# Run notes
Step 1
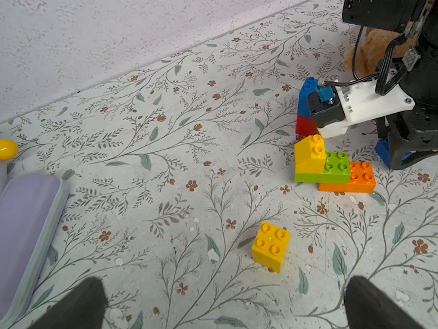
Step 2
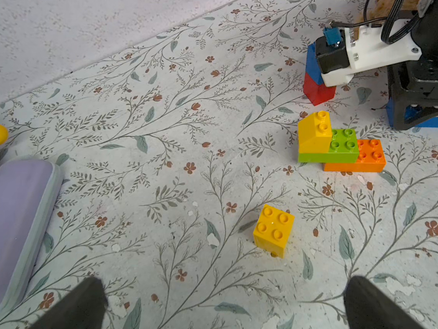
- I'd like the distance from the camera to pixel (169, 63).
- Approx. 18.3 in
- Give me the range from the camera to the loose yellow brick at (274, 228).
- Approx. 9.8 in
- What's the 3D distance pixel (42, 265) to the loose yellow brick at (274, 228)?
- Approx. 10.9 in
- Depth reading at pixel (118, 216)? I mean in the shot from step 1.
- Approx. 14.2 in
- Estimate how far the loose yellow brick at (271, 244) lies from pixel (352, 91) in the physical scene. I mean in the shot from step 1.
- Approx. 6.7 in
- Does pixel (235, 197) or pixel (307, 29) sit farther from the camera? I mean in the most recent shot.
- Pixel (307, 29)
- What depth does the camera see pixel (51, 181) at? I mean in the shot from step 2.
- Approx. 13.7 in
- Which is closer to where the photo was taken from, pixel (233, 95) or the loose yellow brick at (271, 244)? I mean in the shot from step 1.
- The loose yellow brick at (271, 244)
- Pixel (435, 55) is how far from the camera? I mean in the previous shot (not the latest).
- Approx. 8.1 in
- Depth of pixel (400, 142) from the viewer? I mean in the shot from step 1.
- Approx. 10.2 in
